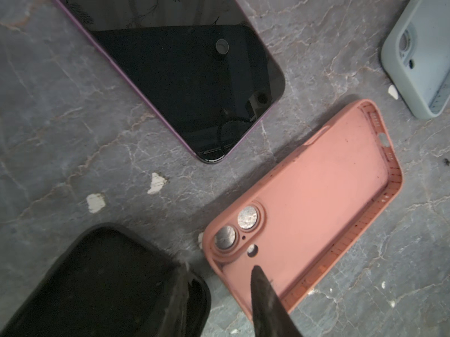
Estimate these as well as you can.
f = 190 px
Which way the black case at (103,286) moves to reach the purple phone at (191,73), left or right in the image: right.
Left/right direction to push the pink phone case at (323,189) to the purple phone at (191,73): left.
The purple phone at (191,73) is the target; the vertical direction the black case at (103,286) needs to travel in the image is up.
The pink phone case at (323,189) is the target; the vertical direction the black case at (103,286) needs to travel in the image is up.
